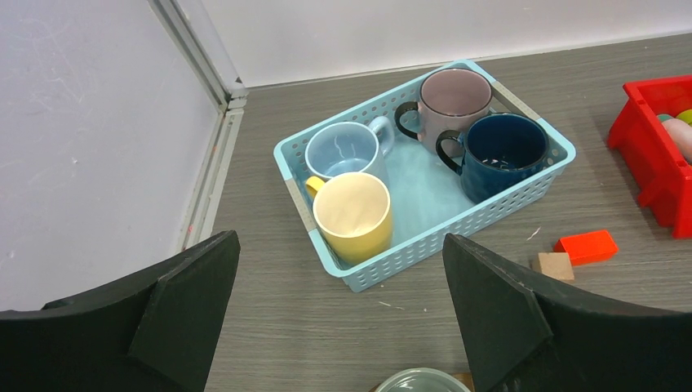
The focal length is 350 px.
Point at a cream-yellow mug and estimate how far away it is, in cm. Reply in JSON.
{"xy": [352, 204], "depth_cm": 37.6}
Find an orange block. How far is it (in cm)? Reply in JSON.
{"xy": [589, 248], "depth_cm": 37.1}
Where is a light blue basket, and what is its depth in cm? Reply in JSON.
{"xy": [433, 211], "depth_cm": 45.3}
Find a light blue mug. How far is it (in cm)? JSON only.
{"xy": [349, 146], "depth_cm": 46.3}
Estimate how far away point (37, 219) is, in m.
0.356
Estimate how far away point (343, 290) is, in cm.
42.3
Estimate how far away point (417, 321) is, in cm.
38.8
